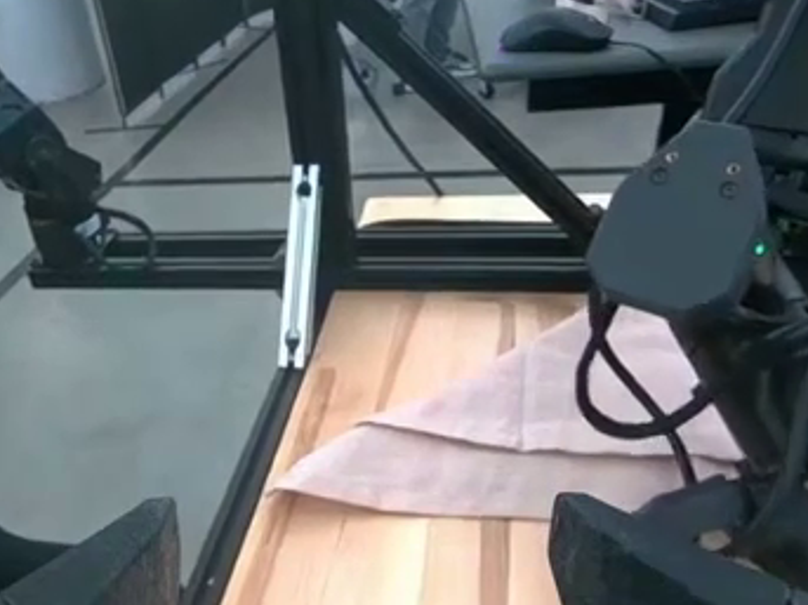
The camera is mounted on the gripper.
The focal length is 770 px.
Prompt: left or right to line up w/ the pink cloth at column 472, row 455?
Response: Right

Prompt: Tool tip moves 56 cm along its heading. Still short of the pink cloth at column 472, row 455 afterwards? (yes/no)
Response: No

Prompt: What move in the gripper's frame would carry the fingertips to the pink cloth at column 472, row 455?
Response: Right: 9.3 cm, then down: 13.7 cm, then forward: 31.0 cm

